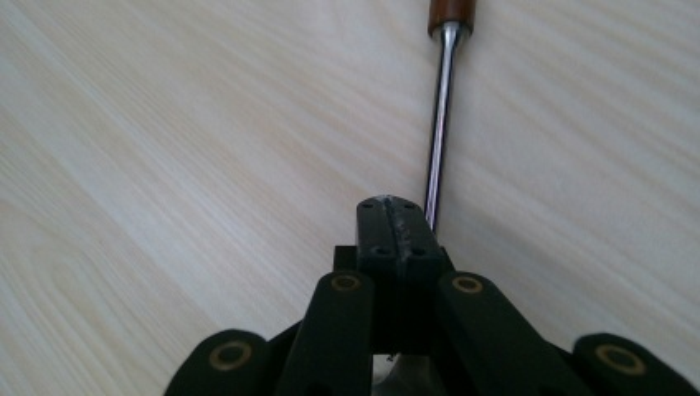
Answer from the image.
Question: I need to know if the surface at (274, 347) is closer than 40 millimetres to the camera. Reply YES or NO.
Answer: NO

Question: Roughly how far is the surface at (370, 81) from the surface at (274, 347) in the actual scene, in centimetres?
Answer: ~11.9 centimetres

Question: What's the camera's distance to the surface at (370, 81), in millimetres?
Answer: ~151 millimetres

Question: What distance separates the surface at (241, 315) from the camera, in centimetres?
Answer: ~14.5 centimetres

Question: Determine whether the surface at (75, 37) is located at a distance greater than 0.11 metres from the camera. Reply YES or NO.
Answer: YES

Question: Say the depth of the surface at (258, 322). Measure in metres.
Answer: ~0.143 metres

